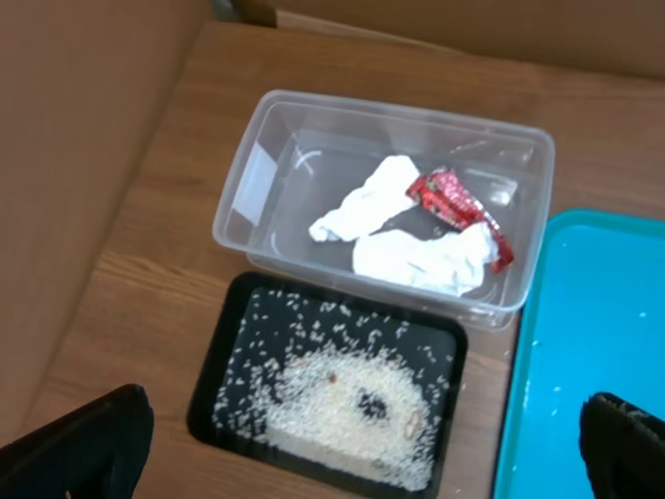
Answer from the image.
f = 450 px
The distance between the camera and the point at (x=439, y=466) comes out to 44 centimetres.
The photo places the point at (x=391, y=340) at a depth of 50 centimetres.
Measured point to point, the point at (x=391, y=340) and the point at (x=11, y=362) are 43 centimetres apart.
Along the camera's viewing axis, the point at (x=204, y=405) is 51 centimetres out.
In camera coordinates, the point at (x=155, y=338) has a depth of 56 centimetres.
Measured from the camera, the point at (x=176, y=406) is 53 centimetres away.
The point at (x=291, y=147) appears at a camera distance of 57 centimetres.
